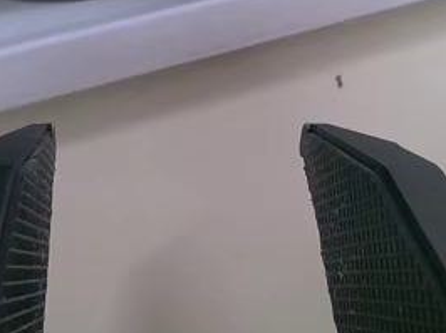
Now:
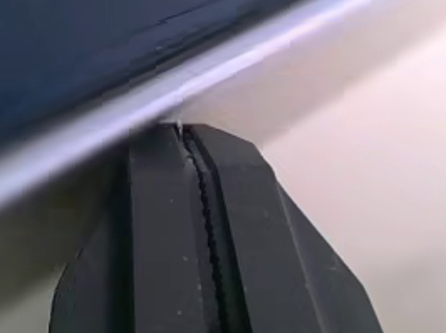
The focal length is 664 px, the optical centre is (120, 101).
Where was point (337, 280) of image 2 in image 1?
on the gripper
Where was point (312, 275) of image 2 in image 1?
on the gripper
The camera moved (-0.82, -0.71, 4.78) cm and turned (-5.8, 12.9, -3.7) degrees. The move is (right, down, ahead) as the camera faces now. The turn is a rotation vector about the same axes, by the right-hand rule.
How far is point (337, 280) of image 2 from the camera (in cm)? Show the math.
Same point in image 1: it moves with the camera, so can't triangulate
Depth by eye ≈ 6.8 cm
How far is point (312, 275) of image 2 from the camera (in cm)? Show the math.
Same point in image 1: it moves with the camera, so can't triangulate
Depth by eye ≈ 6.6 cm
